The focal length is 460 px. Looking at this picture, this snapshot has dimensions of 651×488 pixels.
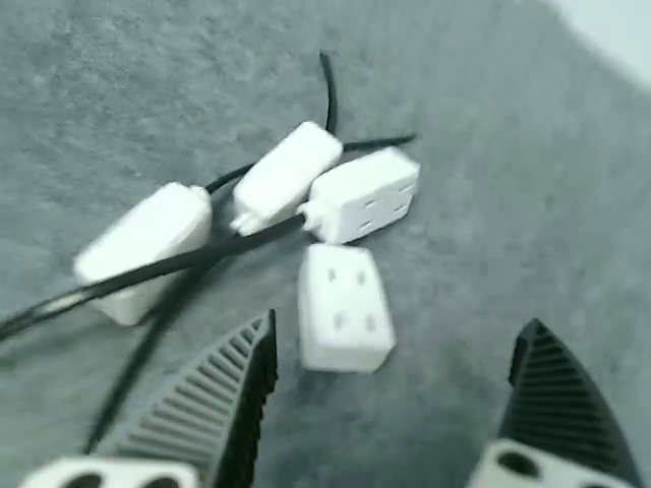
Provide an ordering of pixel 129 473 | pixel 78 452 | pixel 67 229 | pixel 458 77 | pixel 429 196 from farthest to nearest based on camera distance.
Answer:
pixel 458 77 > pixel 429 196 > pixel 67 229 > pixel 78 452 > pixel 129 473

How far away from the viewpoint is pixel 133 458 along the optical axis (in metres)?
0.078

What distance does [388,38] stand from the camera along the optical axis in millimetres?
290

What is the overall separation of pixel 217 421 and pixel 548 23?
39.0cm

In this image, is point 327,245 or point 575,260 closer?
point 327,245

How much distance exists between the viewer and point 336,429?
0.551ft

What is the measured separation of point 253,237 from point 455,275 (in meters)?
0.101

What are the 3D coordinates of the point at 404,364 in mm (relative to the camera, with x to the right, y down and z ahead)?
(33, 49, 187)

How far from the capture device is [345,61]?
0.268m

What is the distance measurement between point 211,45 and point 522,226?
19.1 cm

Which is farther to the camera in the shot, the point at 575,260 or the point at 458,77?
the point at 458,77

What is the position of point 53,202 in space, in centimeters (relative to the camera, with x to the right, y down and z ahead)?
(-10.5, -1.7, 17.9)

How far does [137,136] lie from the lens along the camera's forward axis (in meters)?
0.203

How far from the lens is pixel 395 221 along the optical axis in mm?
221

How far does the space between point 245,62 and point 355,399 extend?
17.9 cm

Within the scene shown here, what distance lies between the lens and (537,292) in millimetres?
225

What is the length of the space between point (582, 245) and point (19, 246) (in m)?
0.265

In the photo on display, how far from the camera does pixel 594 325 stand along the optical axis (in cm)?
22.6

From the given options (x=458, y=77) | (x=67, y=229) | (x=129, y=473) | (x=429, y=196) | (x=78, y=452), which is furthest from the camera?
(x=458, y=77)

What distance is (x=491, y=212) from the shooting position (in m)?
0.242

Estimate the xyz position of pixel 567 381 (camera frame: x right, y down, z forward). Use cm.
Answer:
(5.0, 2.8, 9.4)

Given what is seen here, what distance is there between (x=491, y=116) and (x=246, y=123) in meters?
0.153

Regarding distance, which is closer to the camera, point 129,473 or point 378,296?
point 129,473
